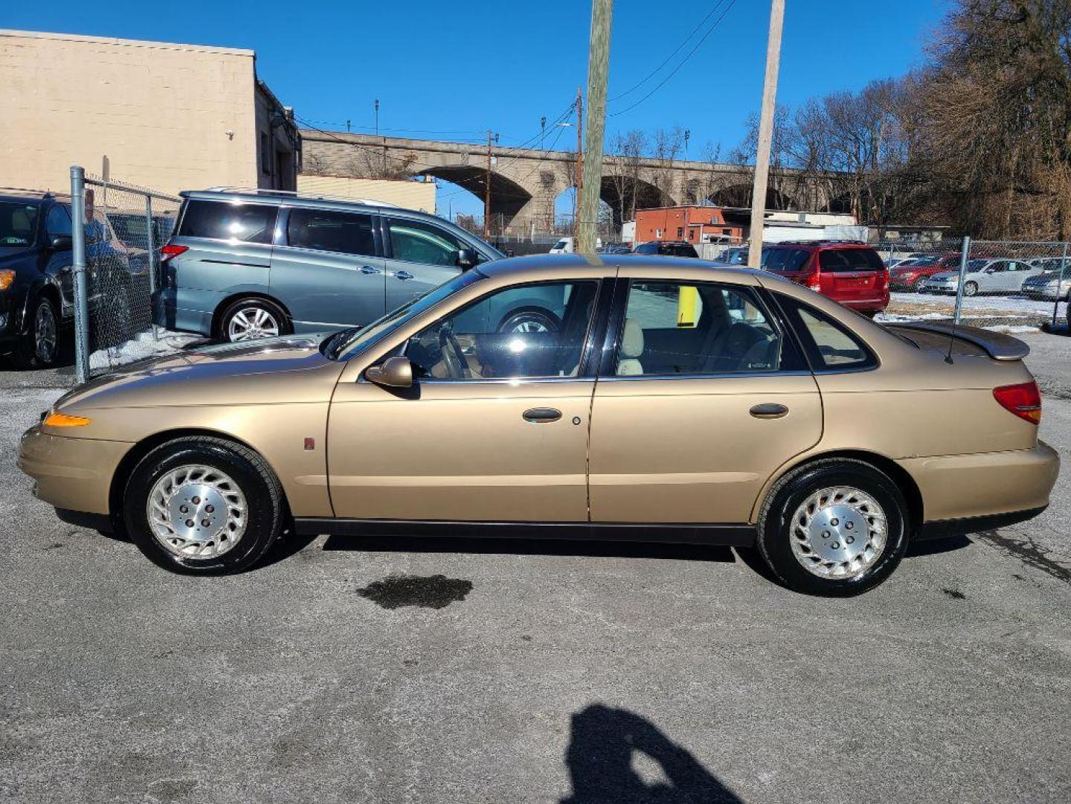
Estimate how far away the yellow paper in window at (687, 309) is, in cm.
418.0
